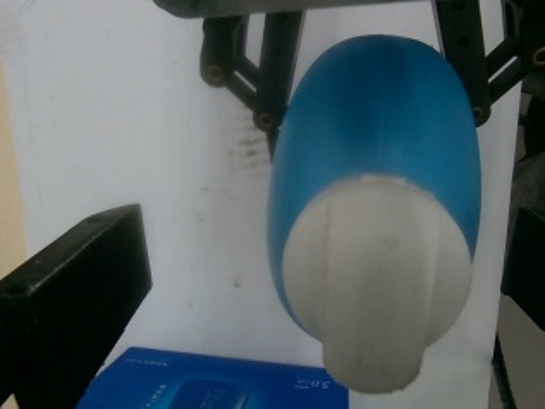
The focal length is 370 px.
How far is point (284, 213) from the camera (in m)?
0.072
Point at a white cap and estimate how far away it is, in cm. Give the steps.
Position in the image: (377, 263)
Edge pixels: (323, 347), (428, 192)
Span in the image = sqrt((428 - 323)^2 + (347 - 192)^2) = 187 px
Actual span ≈ 2.6 cm
Distance = focal length * actual span / span in the image = 370 * 2.6 / 187 = 5.1 cm
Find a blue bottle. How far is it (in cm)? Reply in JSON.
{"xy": [373, 212], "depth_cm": 5.0}
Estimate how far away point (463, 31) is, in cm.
8.3
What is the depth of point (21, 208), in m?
0.408
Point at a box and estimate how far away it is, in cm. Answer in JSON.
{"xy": [153, 382], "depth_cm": 35.5}
